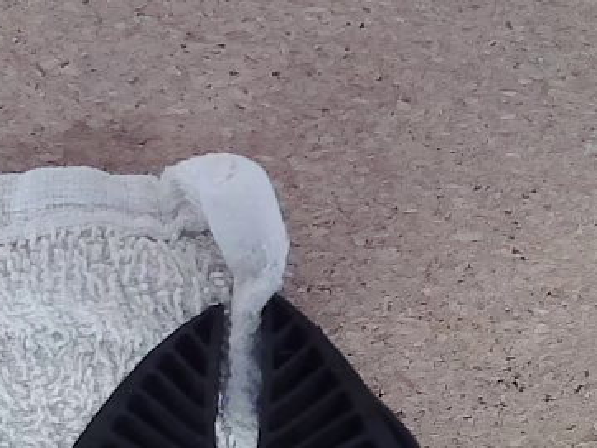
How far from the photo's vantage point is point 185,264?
12.6 cm

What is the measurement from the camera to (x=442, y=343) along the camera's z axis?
13.0cm

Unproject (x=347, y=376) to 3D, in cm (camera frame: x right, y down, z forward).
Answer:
(0.6, 2.0, 11.6)

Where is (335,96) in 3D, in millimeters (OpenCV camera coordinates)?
(5, -18, 129)

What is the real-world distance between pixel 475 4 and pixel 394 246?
3.8 centimetres

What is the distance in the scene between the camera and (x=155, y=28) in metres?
0.127

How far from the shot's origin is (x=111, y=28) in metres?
0.127

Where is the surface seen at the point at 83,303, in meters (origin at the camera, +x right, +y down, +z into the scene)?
(-0.030, 0.011, 0.125)

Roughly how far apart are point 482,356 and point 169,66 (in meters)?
0.062

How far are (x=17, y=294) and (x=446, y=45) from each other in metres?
0.072

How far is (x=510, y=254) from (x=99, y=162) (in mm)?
61

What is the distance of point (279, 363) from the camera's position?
123 millimetres

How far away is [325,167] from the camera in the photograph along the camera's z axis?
12.9 cm

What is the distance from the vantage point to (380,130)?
0.425 feet

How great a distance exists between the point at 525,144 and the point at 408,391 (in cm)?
4.0

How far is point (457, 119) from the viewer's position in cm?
13.0

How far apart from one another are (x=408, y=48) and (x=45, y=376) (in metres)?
0.071

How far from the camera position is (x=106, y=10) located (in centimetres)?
12.7
